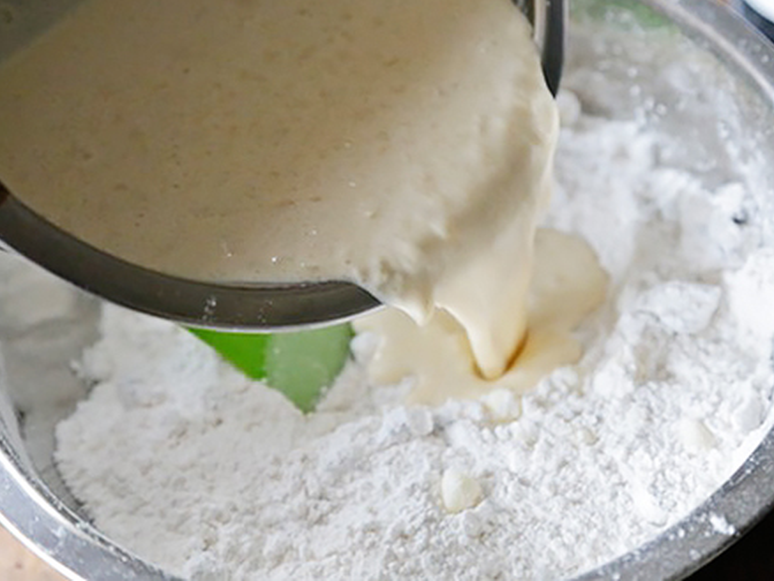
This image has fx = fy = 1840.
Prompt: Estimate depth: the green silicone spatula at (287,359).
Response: Approx. 519 mm

